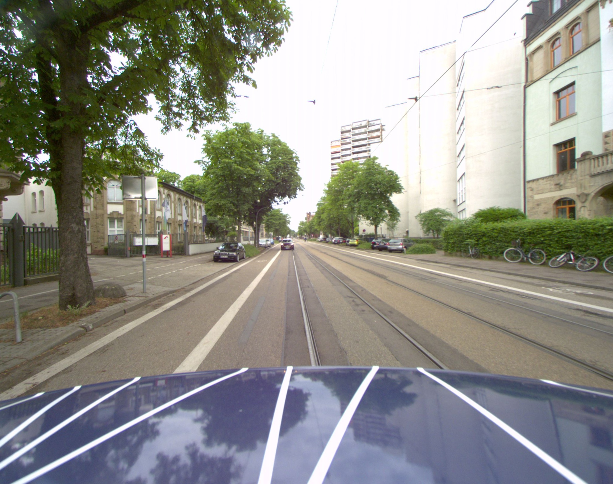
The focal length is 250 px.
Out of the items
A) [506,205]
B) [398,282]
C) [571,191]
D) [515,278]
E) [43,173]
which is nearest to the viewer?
[43,173]

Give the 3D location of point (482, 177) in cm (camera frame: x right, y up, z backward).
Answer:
(1686, 630, -2579)

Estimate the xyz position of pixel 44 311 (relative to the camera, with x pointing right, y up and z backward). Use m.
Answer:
(-6.28, -1.65, -5.65)

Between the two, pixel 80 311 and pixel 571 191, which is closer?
pixel 80 311

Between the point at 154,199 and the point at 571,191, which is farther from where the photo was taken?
the point at 571,191

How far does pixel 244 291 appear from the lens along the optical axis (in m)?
8.05

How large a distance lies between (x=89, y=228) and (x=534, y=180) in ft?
119

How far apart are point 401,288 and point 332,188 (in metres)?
40.2

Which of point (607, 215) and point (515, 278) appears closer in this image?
point (515, 278)

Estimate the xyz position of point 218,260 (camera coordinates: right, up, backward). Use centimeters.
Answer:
(-603, -127, -1688)

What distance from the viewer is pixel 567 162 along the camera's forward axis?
17197 millimetres

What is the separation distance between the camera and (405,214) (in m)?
47.3

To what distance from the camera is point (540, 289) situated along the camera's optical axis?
340 inches

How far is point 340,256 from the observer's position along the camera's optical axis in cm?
2269

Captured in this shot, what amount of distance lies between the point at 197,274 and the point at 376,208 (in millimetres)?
25291

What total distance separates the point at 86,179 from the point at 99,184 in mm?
266

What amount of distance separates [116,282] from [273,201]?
28.2 meters

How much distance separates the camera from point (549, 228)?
1214cm

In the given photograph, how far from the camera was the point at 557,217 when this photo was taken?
704 inches

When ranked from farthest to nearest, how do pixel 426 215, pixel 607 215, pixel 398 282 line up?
pixel 426 215, pixel 607 215, pixel 398 282

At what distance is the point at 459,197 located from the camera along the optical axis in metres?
31.3

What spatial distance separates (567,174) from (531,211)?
3.02m

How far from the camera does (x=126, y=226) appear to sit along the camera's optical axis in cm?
2215
